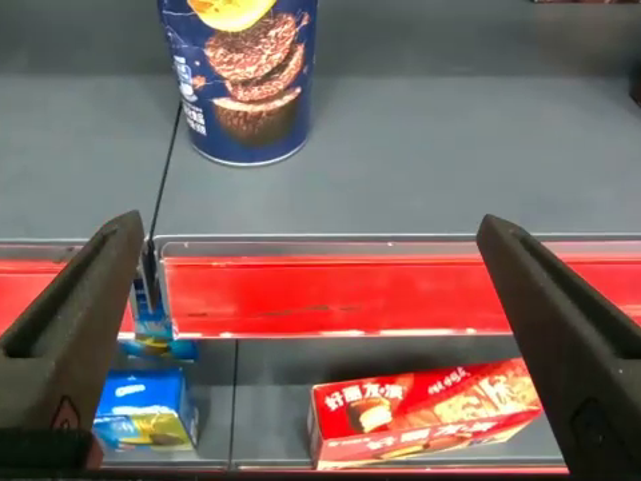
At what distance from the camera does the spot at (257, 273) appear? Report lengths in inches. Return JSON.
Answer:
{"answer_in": 7.5}
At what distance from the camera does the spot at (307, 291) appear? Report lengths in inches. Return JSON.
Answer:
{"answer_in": 7.8}
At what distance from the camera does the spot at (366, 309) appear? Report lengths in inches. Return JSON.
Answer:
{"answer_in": 8.1}
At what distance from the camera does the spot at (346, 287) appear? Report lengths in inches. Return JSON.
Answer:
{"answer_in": 7.8}
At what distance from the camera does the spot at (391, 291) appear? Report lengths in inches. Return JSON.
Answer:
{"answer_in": 7.9}
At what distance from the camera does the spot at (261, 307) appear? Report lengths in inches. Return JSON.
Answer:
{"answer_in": 7.9}
